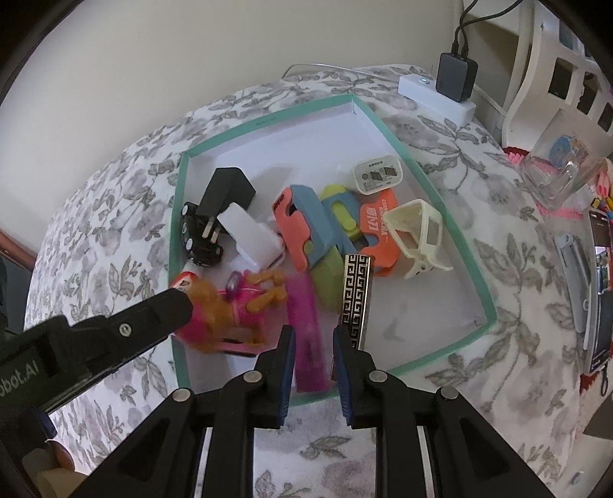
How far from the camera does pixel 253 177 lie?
236 millimetres

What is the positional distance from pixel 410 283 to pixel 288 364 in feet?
0.383

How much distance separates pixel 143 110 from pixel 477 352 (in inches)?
27.50

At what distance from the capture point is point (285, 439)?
5.57 inches

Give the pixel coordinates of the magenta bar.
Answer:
[307,333]

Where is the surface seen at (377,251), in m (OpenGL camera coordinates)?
(0.046, 0.012, -0.158)

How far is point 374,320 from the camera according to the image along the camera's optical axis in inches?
6.38

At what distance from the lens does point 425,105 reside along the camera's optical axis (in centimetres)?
24.5

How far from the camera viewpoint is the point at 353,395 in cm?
7.2

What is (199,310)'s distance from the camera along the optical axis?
0.408ft

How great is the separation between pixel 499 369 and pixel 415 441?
14.8 centimetres

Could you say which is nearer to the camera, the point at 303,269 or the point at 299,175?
the point at 303,269

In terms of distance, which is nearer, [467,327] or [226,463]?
[226,463]

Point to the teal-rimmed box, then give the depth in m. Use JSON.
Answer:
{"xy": [452, 230], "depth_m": 0.152}

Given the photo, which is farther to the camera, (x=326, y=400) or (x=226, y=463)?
(x=326, y=400)

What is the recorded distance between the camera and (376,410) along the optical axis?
6.6 centimetres

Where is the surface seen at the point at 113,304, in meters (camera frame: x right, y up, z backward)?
(-0.249, -0.044, -0.220)

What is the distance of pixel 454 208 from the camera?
0.183 meters

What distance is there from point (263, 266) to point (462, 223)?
17.4 centimetres
